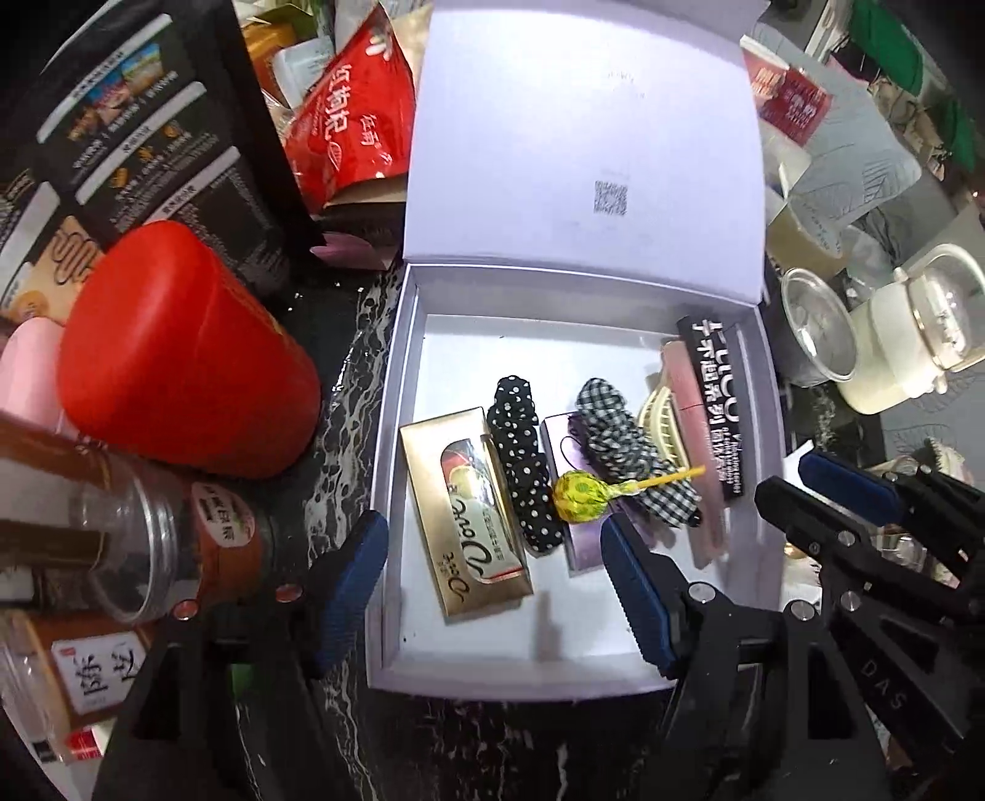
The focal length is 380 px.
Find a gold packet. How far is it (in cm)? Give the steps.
Pixel: (468, 512)
Opposite edges: (439, 416), (489, 606)
Apparent size = sqrt((489 - 439)^2 + (606 - 416)^2) = 196 px
True size ≈ 9.8 cm
Depth = focal length * true size / apparent size = 380 * 9.8 / 196 = 19.0 cm
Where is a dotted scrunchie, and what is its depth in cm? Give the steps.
Pixel: (524, 450)
Opposite edges: (502, 377), (545, 554)
Apparent size = sqrt((545 - 502)^2 + (554 - 377)^2) = 182 px
True size ≈ 10.1 cm
Depth = focal length * true size / apparent size = 380 * 10.1 / 182 = 21.1 cm
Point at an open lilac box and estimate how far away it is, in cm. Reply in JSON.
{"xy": [394, 444], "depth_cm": 19.0}
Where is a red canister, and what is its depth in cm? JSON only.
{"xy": [179, 370], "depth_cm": 10.5}
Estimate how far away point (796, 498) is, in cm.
10.2
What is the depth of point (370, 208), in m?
0.20
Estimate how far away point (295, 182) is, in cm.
17.8
